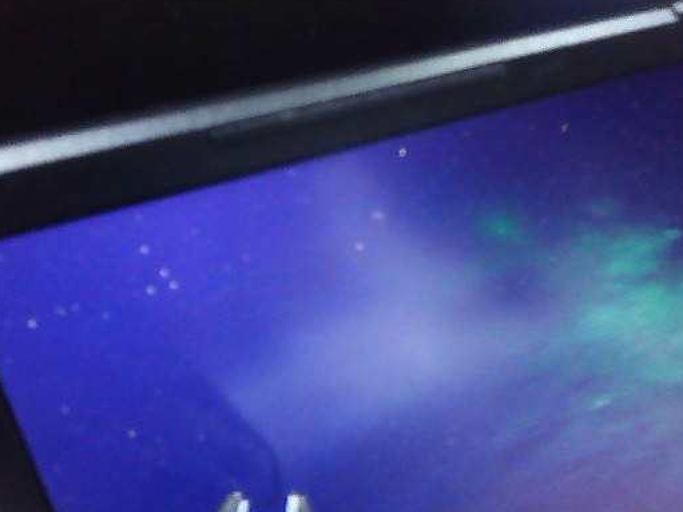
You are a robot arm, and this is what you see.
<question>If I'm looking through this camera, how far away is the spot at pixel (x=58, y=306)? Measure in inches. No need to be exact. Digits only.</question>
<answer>3</answer>
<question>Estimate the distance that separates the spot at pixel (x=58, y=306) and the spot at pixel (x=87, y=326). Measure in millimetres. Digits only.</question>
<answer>4</answer>
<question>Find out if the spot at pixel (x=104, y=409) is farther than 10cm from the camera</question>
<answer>no</answer>
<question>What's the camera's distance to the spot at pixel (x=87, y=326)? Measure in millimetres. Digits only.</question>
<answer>78</answer>
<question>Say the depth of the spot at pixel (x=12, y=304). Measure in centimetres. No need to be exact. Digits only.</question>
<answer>7</answer>
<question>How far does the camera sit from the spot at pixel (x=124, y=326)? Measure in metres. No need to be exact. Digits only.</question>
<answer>0.08</answer>
